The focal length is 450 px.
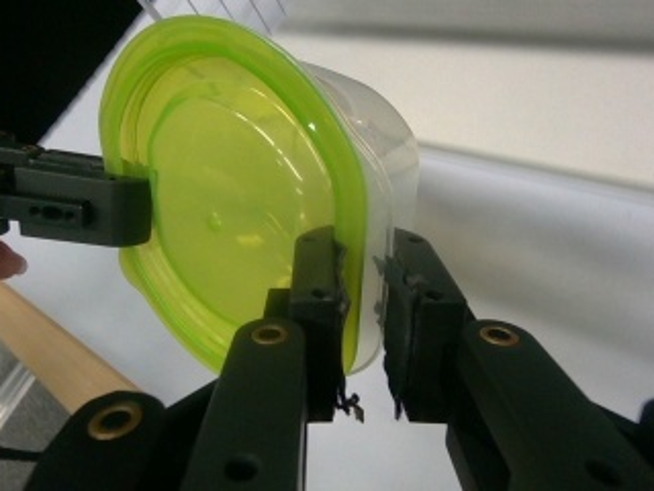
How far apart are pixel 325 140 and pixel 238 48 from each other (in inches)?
1.24

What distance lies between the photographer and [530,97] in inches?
10.58

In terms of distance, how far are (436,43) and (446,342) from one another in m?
0.29

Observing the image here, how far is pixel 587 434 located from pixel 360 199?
0.06 m

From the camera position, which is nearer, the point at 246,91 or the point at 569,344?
the point at 246,91

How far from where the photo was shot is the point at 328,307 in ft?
0.25

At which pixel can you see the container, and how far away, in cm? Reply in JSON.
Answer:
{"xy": [229, 205], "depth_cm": 13.5}

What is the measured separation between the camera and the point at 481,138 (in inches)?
10.60

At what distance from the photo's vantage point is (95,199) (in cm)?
14.1

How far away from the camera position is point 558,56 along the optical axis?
0.27m

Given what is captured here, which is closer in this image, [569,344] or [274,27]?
[569,344]

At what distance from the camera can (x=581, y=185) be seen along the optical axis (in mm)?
249

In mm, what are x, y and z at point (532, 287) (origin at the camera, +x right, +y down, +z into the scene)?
(108, 22, 235)

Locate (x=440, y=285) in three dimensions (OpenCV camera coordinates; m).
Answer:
(0.021, 0.007, 0.081)

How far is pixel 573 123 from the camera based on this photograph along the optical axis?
0.826 ft

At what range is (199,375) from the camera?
0.28 meters

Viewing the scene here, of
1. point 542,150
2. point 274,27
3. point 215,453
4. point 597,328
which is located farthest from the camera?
point 274,27

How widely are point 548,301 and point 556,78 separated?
13.5 centimetres
